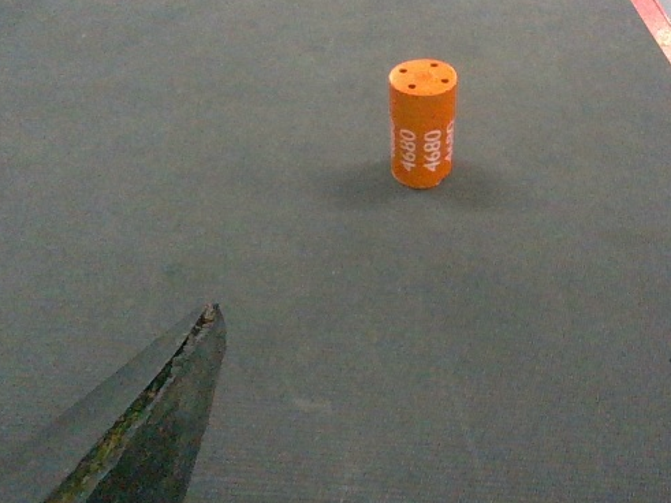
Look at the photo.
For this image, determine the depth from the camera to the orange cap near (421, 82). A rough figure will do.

35 centimeters

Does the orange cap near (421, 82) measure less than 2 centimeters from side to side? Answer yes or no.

no

